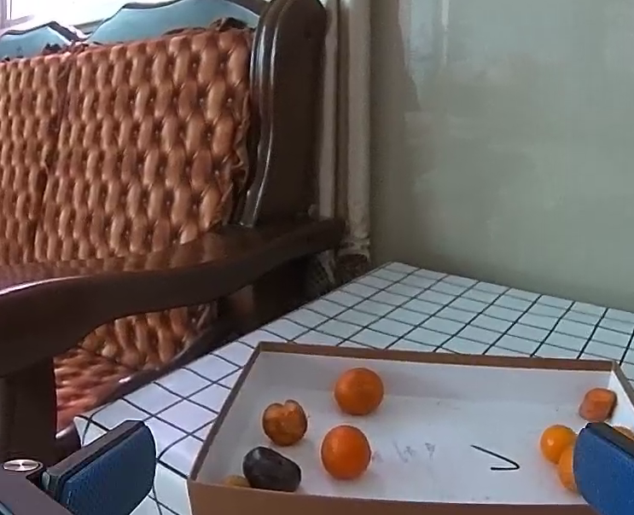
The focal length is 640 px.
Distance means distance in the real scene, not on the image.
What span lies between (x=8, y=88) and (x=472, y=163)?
3.320 feet

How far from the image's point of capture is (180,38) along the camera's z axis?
95.2 centimetres

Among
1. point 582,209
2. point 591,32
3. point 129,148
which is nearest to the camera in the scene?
point 591,32

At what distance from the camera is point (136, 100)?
3.280ft

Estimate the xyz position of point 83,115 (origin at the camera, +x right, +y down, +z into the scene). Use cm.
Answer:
(-42.7, -25.7, 108.8)

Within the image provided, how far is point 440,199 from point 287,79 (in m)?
0.286

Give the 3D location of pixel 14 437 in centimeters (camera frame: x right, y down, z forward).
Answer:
(-30.2, 17.5, 56.4)

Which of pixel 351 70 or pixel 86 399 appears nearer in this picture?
pixel 86 399

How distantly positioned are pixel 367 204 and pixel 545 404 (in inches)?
20.11

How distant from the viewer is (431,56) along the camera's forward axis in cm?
89.7

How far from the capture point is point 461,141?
90.0cm

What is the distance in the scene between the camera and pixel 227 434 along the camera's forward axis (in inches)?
18.39

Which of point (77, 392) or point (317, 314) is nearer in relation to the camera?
point (317, 314)

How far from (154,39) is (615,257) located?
30.91 inches

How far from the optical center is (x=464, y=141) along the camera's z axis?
2.944 feet

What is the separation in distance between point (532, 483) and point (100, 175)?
2.809ft

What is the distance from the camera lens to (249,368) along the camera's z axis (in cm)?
54.7

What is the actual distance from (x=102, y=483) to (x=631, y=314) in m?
0.789

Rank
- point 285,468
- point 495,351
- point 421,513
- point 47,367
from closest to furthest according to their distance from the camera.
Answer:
point 421,513 < point 285,468 < point 47,367 < point 495,351

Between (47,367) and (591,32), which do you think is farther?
(591,32)

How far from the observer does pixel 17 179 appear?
120.2 centimetres

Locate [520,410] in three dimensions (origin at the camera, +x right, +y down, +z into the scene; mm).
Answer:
(181, 137, 541)

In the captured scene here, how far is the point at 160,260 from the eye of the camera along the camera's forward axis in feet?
2.366
